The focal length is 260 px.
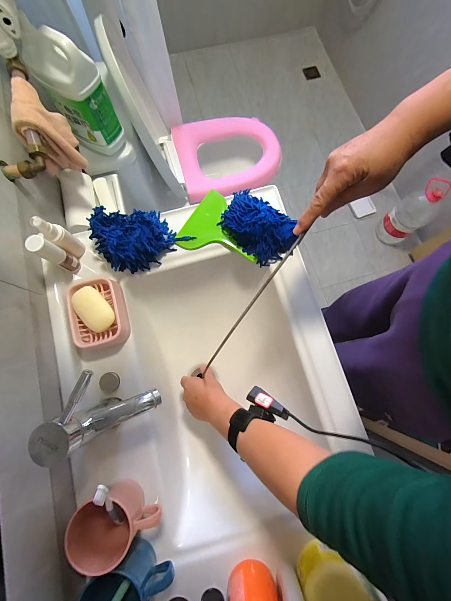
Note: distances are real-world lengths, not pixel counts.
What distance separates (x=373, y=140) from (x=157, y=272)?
400 millimetres

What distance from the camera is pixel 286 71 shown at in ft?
5.025

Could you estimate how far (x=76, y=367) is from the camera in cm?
47.4

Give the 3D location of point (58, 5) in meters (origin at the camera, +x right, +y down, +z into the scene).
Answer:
(-0.463, -0.819, 0.721)

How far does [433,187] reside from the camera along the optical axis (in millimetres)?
1056

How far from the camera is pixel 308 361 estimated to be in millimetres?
478

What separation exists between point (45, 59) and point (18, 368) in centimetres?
58.0

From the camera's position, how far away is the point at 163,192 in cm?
93.0

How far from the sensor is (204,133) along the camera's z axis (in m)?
1.018

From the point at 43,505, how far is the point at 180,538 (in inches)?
8.64

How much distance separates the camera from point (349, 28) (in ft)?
4.210

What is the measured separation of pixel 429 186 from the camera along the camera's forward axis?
106.7cm

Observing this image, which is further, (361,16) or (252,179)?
(361,16)

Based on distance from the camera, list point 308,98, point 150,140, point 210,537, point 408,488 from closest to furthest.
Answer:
point 408,488 → point 210,537 → point 150,140 → point 308,98

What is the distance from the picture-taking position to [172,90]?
3.040 feet

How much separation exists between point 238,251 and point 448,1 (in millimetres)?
1221

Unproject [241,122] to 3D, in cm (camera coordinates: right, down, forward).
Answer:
(6.3, -70.6, 102.9)

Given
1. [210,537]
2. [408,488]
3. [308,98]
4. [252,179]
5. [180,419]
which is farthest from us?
[308,98]

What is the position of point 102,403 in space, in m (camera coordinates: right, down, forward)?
(-0.209, 0.176, 0.443)

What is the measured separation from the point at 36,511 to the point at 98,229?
1.480 ft

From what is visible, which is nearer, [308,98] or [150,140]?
[150,140]

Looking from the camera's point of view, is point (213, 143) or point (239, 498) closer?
point (239, 498)

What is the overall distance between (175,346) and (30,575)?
39.1 cm
